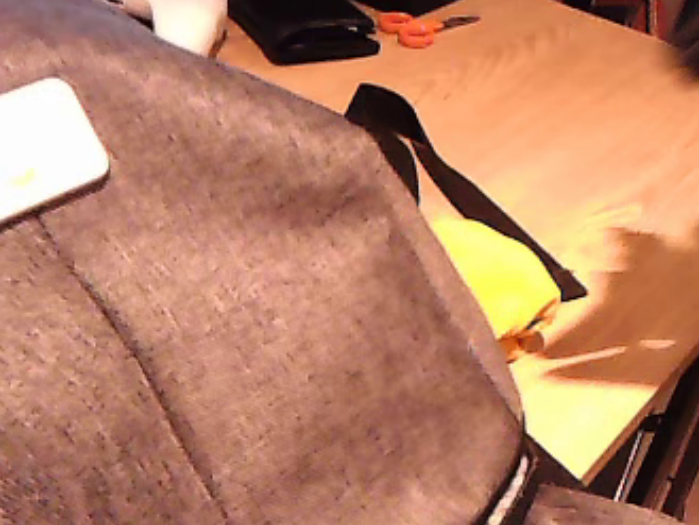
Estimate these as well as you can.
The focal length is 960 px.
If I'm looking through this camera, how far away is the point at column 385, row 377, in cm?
~30.4 centimeters.
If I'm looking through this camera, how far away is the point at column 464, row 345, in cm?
~33.4 centimeters.
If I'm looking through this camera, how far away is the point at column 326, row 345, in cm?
~28.9 centimeters.
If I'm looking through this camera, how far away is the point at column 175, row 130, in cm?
~27.4 centimeters.
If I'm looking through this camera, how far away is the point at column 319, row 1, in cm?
~79.2 centimeters.
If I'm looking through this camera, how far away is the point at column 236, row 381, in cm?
~26.5 centimeters.
